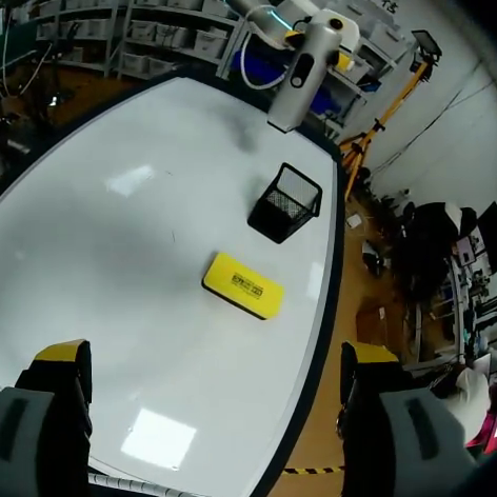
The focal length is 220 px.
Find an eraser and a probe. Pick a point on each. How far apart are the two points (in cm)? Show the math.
Eraser: pixel (242, 287), depth ≈ 28.5 cm
Probe: pixel (300, 71), depth ≈ 20.9 cm
Gap in the image plane ≈ 29.8 cm
Depth gap = 28.5 − 20.9 = 7.6 cm
Straight-line distance = √(gap in the image plane² + depth gap²) = √(29.8² + 7.6²) = 30.8 cm
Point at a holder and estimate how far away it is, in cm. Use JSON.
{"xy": [284, 202], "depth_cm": 30.2}
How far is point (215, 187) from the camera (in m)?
0.382
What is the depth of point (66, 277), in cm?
24.3
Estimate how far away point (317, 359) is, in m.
0.299
